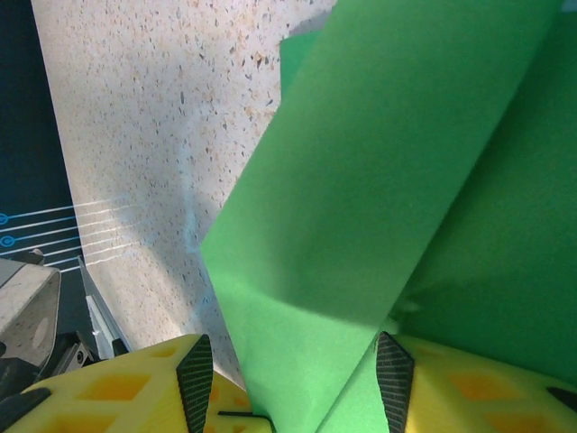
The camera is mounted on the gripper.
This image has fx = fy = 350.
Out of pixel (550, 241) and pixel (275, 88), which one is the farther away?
Pixel (275, 88).

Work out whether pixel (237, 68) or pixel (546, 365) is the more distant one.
Pixel (237, 68).

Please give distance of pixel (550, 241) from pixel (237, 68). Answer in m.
0.11 m.

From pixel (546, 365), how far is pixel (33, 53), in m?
0.61 m.

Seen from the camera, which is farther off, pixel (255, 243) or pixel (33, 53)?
Pixel (33, 53).

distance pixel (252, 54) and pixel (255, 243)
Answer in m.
0.06 m.

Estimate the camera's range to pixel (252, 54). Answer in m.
0.12 m.

